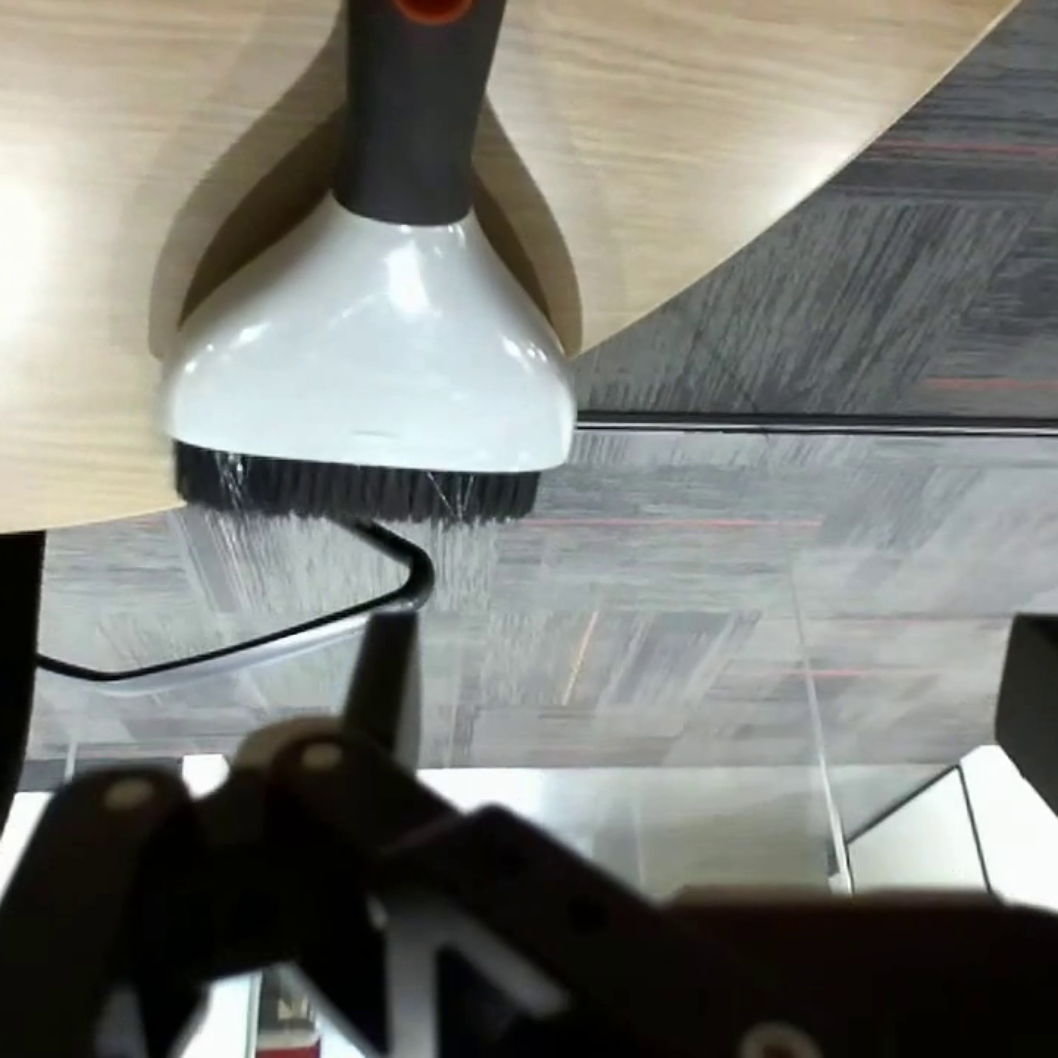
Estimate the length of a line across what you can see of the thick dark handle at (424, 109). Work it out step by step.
Actual size ≈ 3.1 cm
Edge pixels: (347, 104), (479, 114)
Apparent size = √((479 - 347)² + (114 - 104)²) = 132 px
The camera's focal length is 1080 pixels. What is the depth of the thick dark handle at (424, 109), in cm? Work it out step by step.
Depth = focal length · actual size / apparent size = 1080 · 3.1 / 132 = 25.4 cm
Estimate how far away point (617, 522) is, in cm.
212.6
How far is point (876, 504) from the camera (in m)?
2.076
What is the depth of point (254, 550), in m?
2.204
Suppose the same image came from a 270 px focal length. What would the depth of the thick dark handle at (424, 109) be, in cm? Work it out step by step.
Depth = focal length · actual size / apparent size = 270 · 3.1 / 132 = 6.3 cm
